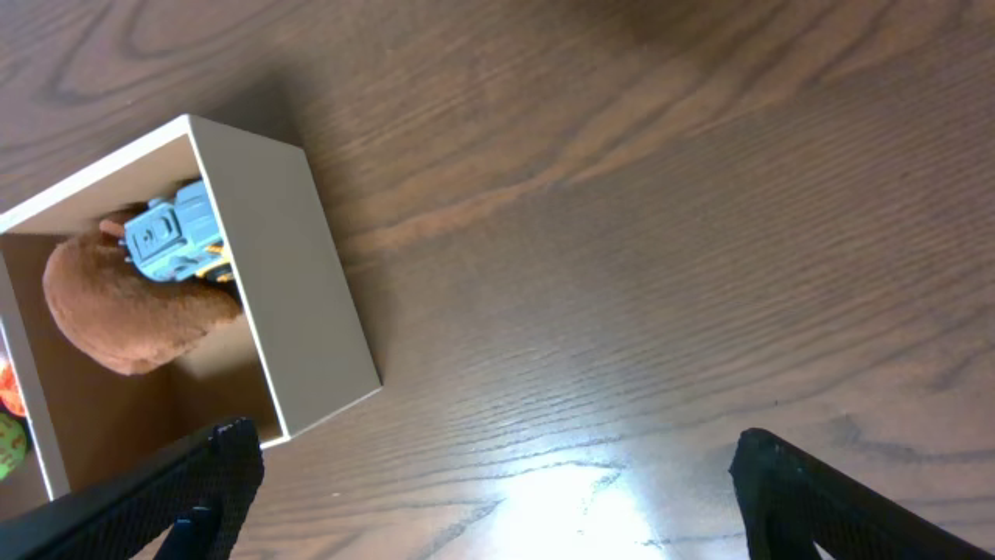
Measured along the approach axis, the fingertips are short of the brown plush toy by 0.21 m.
Horizontally, the brown plush toy is offset from the gripper to the left.
